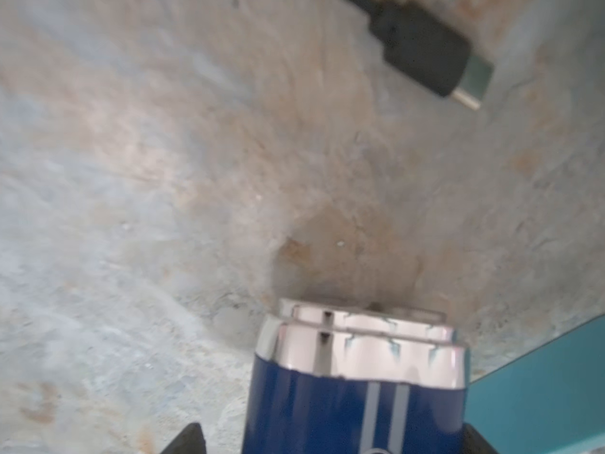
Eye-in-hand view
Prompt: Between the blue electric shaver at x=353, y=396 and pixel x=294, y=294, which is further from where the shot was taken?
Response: pixel x=294, y=294

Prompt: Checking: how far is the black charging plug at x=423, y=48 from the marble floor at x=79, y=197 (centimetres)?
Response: 7.8 cm

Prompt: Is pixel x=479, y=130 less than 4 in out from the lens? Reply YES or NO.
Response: YES

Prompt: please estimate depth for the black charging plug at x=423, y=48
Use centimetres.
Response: 5.7 cm

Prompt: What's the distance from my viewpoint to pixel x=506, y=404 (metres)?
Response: 0.108 m

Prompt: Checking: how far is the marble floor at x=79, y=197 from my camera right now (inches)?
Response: 3.1 in

